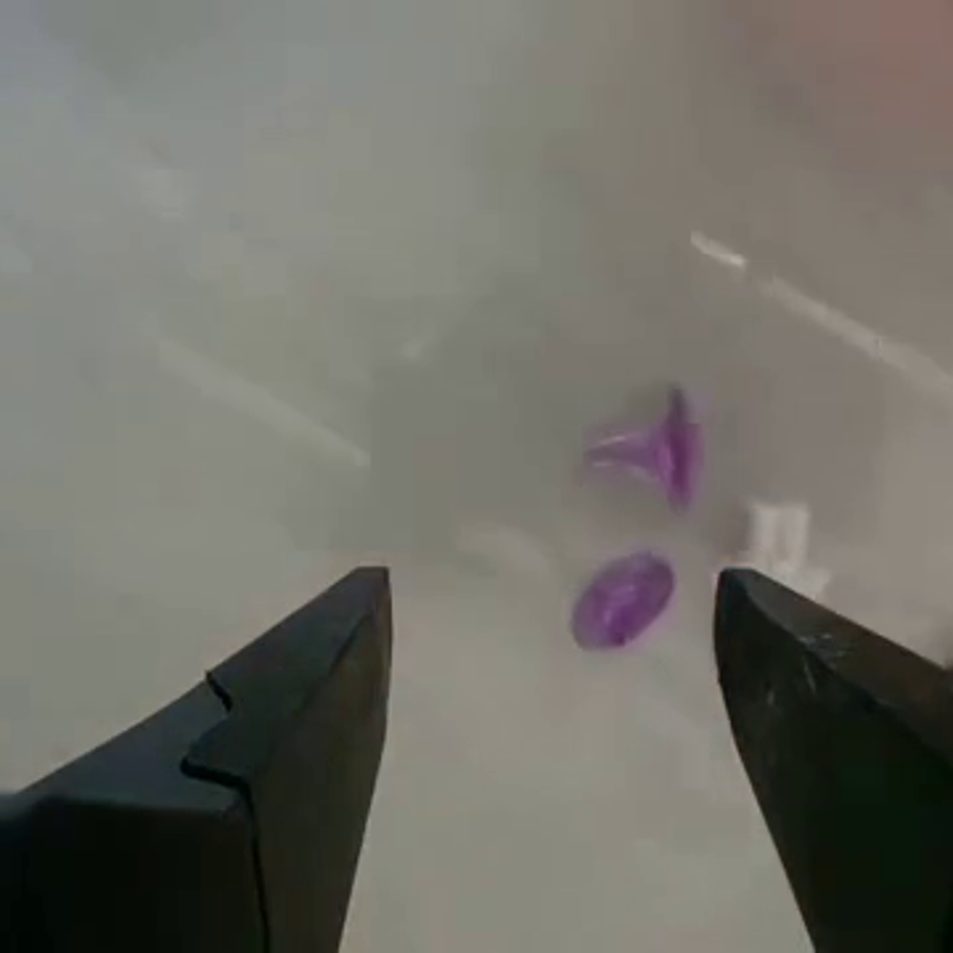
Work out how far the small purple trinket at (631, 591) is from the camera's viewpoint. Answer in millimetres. 180
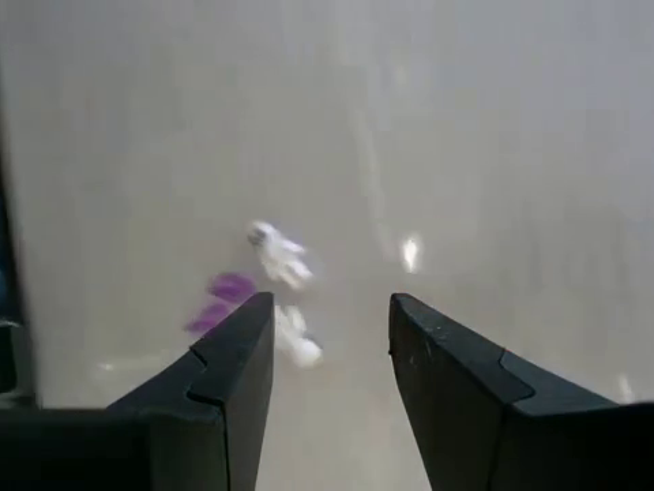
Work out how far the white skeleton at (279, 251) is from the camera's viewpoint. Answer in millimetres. 202
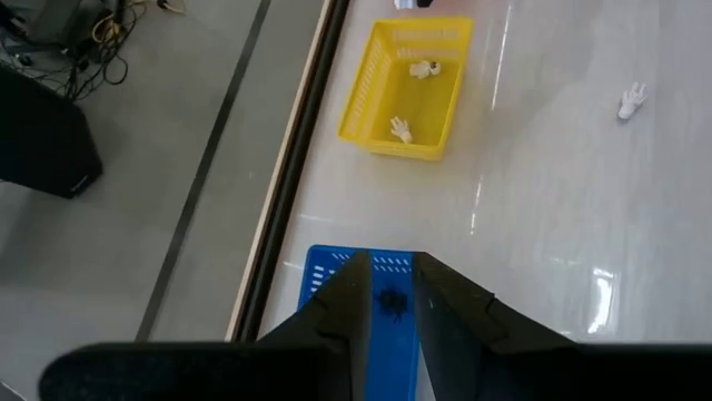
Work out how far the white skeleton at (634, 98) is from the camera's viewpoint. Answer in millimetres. 327
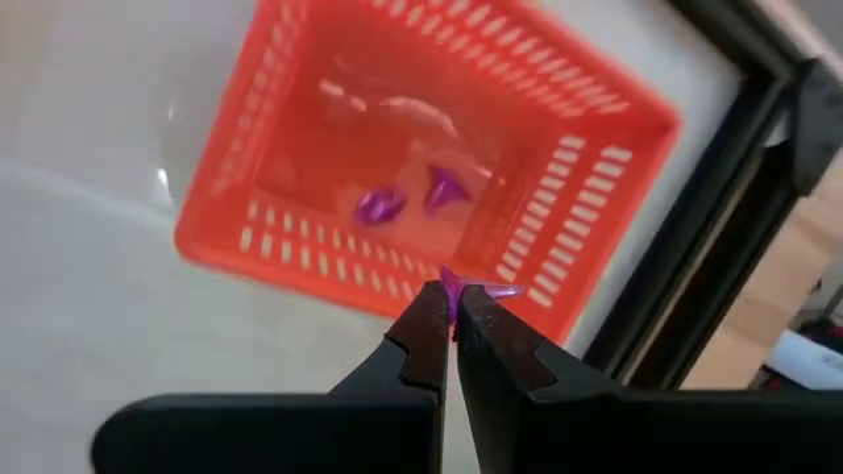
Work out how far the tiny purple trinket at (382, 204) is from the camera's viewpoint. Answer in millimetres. 196
